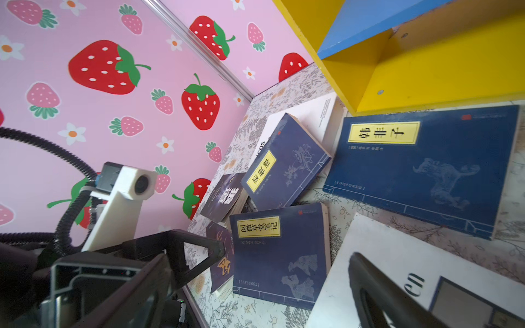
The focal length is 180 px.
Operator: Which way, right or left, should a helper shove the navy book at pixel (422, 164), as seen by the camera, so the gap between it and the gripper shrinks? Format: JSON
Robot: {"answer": "left"}
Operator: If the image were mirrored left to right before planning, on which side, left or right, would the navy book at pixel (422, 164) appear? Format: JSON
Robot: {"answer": "left"}
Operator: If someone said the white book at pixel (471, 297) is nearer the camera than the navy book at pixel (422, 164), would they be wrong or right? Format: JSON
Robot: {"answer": "right"}
